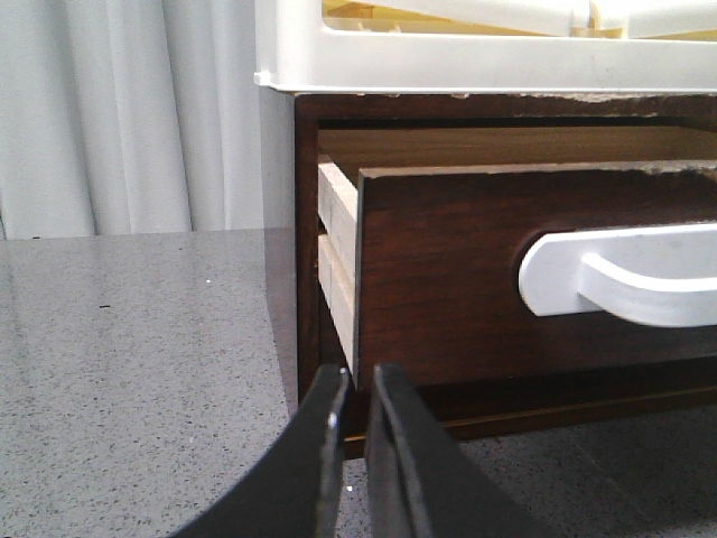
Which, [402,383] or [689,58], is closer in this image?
[402,383]

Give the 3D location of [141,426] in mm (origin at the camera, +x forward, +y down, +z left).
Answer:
(359, 116, 140)

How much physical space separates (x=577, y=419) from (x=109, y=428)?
29.8 cm

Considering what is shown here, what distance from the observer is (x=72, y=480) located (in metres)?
0.31

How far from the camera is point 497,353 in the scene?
7.64 inches

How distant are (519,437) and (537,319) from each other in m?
0.19

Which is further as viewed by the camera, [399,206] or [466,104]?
[466,104]

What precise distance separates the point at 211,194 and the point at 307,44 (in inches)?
22.07

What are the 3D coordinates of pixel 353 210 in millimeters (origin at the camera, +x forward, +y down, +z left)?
(191, -13, 2)

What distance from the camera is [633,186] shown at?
185mm

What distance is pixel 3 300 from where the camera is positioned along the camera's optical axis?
54.4 cm

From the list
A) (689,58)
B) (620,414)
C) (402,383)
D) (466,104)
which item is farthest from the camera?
(620,414)

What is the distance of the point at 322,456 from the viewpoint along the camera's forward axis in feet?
0.26

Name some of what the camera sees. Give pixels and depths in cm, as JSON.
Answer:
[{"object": "drawer", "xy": [527, 281], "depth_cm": 18.3}, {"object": "white curved handle", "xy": [627, 286], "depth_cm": 16.8}]

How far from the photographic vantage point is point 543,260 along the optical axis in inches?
7.14

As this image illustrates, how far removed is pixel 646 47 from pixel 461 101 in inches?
4.32

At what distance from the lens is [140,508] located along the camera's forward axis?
293 millimetres

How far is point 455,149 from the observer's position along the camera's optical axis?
12.21 inches
